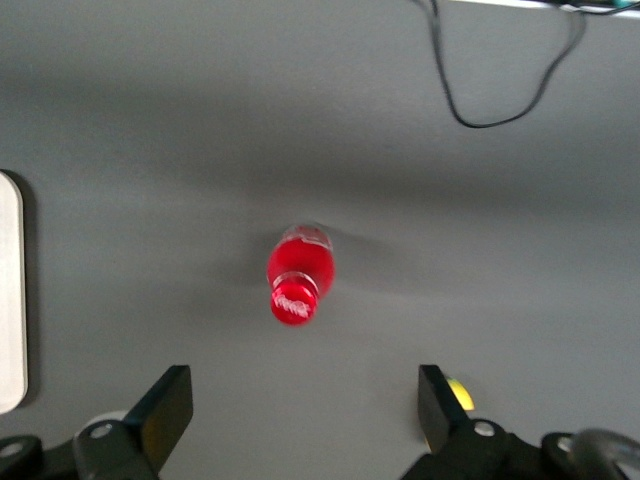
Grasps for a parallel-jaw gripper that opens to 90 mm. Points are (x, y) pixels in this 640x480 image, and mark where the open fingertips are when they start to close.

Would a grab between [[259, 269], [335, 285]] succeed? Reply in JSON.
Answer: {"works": true}

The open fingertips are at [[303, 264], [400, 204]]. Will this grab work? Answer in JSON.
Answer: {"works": false, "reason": "finger_hits_object"}

